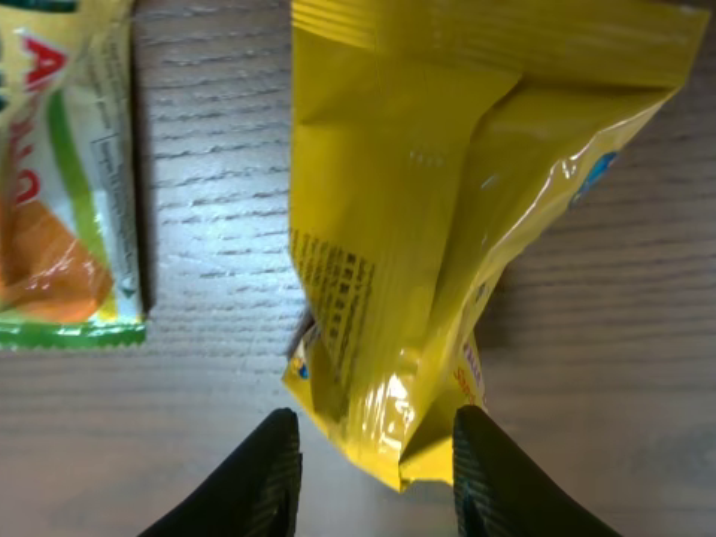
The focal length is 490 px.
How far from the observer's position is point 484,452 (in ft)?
0.242

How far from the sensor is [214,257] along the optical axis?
12.2 centimetres

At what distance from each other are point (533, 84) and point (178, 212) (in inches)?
3.27

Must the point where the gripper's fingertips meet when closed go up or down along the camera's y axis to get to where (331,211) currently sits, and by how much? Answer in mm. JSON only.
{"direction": "up", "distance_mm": 44}

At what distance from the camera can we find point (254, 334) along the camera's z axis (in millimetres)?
137

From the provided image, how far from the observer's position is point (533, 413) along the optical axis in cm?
15.3

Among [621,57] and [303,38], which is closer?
[621,57]

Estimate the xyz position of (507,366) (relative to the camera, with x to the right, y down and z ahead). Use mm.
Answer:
(44, 29, 141)

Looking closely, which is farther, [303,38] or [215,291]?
[215,291]

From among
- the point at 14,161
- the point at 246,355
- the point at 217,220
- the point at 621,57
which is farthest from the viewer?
the point at 246,355

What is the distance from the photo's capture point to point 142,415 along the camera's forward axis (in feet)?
0.520

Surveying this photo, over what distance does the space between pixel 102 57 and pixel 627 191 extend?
0.111m

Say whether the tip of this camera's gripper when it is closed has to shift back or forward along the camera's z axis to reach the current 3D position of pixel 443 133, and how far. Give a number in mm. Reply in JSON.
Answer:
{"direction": "back", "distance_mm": 26}

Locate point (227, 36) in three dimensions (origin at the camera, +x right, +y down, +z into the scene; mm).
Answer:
(-25, -44, 93)

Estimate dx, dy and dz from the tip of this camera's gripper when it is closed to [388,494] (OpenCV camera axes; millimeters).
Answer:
(9, 51, 87)

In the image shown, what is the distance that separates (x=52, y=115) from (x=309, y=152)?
0.142ft

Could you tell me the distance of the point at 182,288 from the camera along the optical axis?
12.8 centimetres

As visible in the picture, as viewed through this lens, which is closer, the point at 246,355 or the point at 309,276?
the point at 309,276

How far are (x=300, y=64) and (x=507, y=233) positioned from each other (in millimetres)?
49

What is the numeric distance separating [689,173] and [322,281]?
8.6 cm

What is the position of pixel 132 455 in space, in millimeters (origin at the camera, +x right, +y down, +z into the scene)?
(-79, 66, 172)

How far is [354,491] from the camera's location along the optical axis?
18.1 cm

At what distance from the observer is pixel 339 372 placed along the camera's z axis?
0.298 feet

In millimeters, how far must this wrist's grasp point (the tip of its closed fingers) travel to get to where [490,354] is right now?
57

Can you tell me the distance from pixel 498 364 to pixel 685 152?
72mm

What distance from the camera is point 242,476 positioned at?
0.069 metres

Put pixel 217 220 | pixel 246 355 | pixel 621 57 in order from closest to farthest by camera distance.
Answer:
pixel 621 57
pixel 217 220
pixel 246 355
